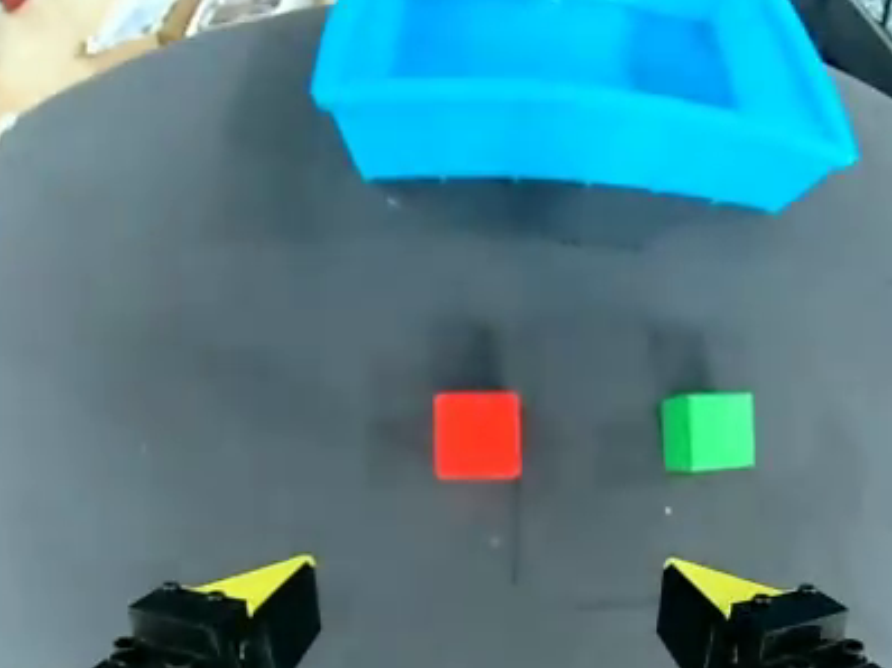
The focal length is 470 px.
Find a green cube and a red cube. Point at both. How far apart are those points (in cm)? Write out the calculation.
Green cube: at (709, 435), depth ≈ 17.1 cm
Red cube: at (476, 424), depth ≈ 16.8 cm
Offset across the image ≈ 9.1 cm
Depth offset = 17.1 - 16.8 = 0.3 cm
Distance = sqrt(offset across the image^2 + depth offset^2) = sqrt(9.1^2 + 0.3^2) = 9.1 cm
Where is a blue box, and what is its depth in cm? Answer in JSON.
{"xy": [505, 43], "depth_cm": 21.6}
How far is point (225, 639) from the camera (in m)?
0.063
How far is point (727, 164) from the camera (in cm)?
17.3
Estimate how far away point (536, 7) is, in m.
0.219
